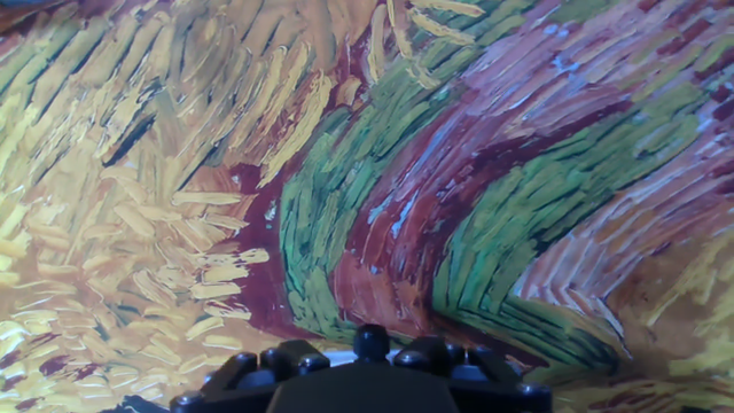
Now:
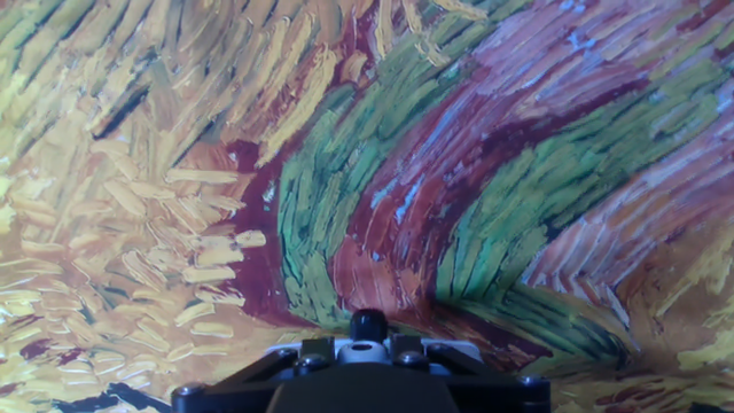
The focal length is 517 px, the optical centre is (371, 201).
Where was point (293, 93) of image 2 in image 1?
[291, 117]
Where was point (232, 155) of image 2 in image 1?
[235, 178]
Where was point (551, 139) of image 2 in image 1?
[538, 158]
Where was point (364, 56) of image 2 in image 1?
[358, 81]
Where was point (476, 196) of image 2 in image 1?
[468, 212]
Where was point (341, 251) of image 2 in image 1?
[340, 266]
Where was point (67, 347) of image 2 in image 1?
[83, 362]
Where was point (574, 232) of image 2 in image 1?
[562, 246]
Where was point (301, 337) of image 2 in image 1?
hidden
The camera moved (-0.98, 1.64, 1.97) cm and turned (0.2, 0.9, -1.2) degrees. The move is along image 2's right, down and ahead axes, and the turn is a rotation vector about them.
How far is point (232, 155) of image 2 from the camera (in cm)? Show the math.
In image 1: (235, 178)
Lens distortion: small
Corrected for the turn = (235, 178) rotated by (-0.2, -0.9, 1.2) degrees = (227, 177)
Shift in y = 177 − 155 = 22 px
Pixels from centre = 177 − 201 = -24 px
Depth = (focal length × move down − pixels from centre × move ahead) / shift = (517 × 1.64 − (-24) × 1.97) / 22 = (847.88 − (-47.28)) / 22 = 895.16 / 22 = 40.7 cm
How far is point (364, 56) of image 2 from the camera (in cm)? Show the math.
In image 1: (358, 81)
Lens distortion: small
Corrected for the turn = (358, 81) rotated by (-0.2, -0.9, 1.2) degrees = (352, 83)
Shift in y = 83 − 56 = 27 px
Pixels from centre = 83 − 201 = -118 px
Depth = (focal length × move down − pixels from centre × move ahead) / shift = (517 × 1.64 − (-118) × 1.97) / 27 = (847.88 − (-232.46)) / 27 = 1080.34 / 27 = 40.0 cm
